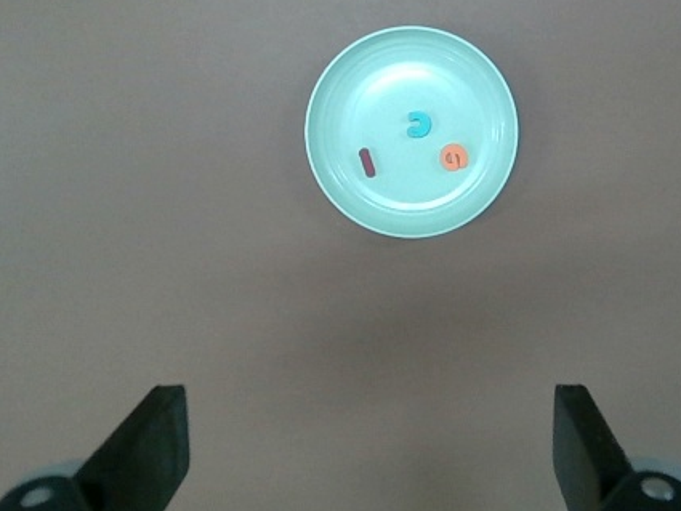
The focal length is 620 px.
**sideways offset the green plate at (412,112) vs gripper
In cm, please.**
Close to 1.0 centimeters to the right.

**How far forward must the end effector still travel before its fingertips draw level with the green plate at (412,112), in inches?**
The green plate at (412,112): 17.2 inches.

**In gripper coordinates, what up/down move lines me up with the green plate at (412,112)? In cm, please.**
You'd move 7.3 centimeters up.

